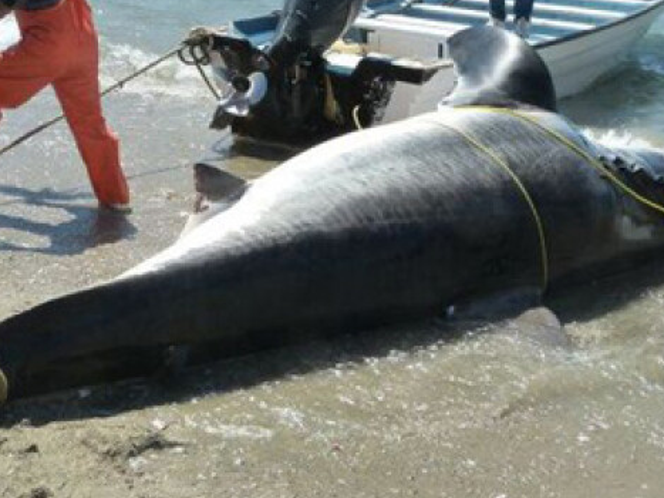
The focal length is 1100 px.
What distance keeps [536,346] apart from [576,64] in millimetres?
6328

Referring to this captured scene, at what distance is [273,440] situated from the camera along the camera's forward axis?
14.4 feet

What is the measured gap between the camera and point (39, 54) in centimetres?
676

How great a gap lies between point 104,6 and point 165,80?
7532 mm

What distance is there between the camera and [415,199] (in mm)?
5454

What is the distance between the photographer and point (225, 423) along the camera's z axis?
447cm

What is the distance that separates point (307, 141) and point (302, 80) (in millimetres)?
536

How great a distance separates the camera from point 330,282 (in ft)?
16.6

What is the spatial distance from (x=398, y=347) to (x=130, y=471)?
1.70 meters

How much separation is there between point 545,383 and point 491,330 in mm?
520

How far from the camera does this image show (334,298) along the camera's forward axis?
5.11 m

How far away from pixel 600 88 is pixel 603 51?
1000 millimetres

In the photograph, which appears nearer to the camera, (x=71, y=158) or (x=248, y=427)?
(x=248, y=427)

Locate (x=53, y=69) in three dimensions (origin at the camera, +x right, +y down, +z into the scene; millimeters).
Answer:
(-1739, -1123, 6831)

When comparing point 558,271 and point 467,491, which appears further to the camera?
point 558,271

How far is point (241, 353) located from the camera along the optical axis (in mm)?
4927

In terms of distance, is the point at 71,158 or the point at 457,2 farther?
the point at 457,2

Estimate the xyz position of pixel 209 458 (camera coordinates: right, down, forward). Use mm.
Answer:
(-464, 794, 4195)

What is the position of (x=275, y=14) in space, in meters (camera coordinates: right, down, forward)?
(-0.54, -2.23, 10.46)

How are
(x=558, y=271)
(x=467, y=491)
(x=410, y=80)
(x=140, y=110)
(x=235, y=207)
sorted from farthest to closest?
(x=140, y=110), (x=410, y=80), (x=558, y=271), (x=235, y=207), (x=467, y=491)

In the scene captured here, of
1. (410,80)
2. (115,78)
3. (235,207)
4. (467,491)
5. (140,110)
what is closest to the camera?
(467,491)

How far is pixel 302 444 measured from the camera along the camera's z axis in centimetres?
439

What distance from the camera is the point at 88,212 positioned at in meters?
7.36
